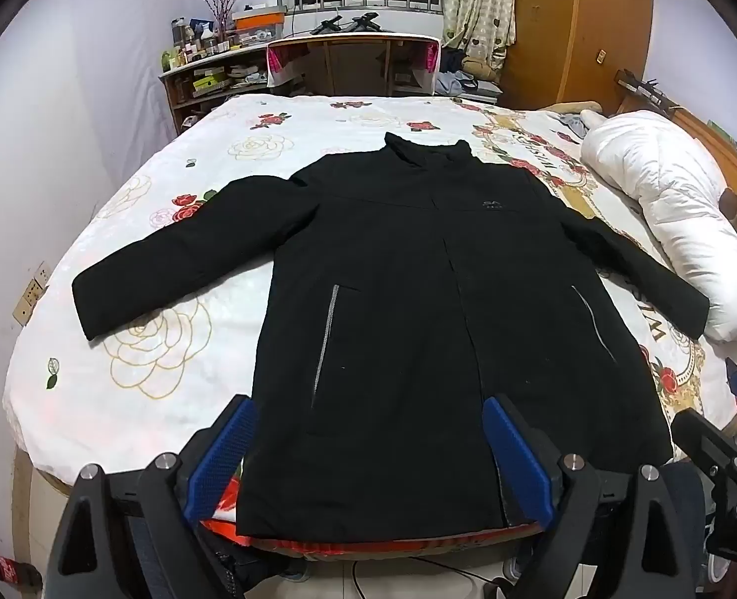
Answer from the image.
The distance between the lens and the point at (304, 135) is 30 inches.
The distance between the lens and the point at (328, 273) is 15 inches.
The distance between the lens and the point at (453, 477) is 9 inches.
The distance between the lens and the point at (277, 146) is 28 inches.
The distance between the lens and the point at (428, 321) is 14 inches.
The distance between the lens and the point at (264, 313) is 15 inches.
